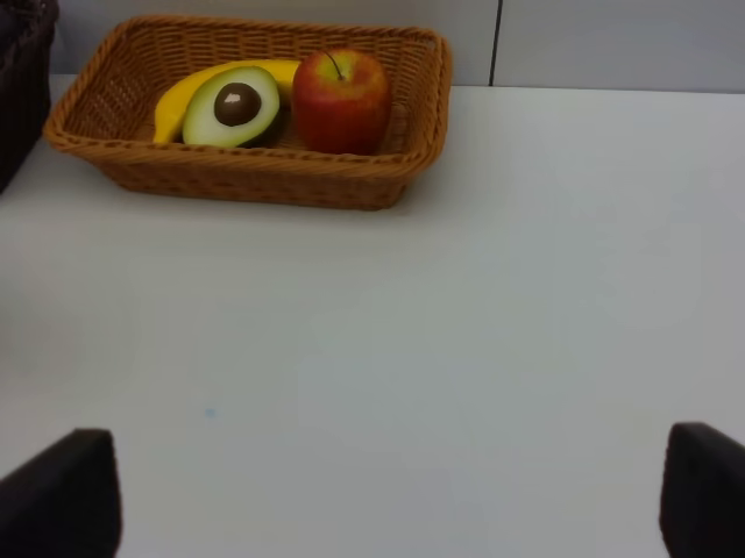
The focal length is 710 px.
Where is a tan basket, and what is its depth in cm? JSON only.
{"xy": [234, 179], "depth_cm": 54.6}
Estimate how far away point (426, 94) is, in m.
0.601
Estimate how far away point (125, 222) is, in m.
0.557
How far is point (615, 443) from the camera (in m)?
0.438
